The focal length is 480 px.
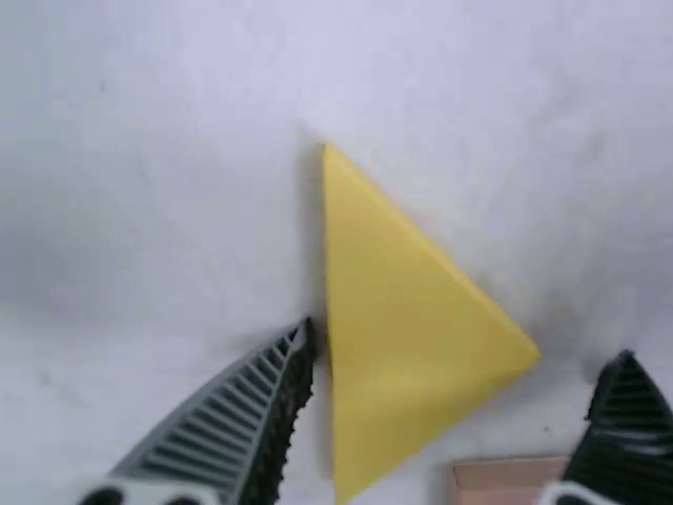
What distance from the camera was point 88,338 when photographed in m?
0.122

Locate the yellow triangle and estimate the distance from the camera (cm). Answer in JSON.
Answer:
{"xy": [400, 337], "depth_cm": 11.8}

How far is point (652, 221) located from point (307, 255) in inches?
2.94

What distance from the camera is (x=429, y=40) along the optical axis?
3.43 inches

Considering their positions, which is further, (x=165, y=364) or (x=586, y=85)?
(x=165, y=364)

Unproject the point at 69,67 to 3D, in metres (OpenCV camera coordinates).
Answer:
(-0.048, -0.034, 0.091)

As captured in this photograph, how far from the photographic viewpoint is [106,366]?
12.7cm

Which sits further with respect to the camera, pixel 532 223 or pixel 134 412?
pixel 134 412

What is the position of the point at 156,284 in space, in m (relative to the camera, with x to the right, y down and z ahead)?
(-0.040, 0.009, 0.114)

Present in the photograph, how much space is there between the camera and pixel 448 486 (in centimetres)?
14.9

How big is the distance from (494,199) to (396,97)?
3.1 cm

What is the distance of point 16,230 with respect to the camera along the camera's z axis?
0.109m

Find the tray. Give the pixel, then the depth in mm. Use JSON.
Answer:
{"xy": [505, 479], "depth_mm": 136}

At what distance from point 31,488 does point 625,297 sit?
0.183 m

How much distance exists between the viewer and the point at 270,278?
11.3 centimetres

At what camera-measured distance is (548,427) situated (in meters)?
0.136

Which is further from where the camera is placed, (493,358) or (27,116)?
(493,358)

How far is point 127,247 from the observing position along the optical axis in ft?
0.358
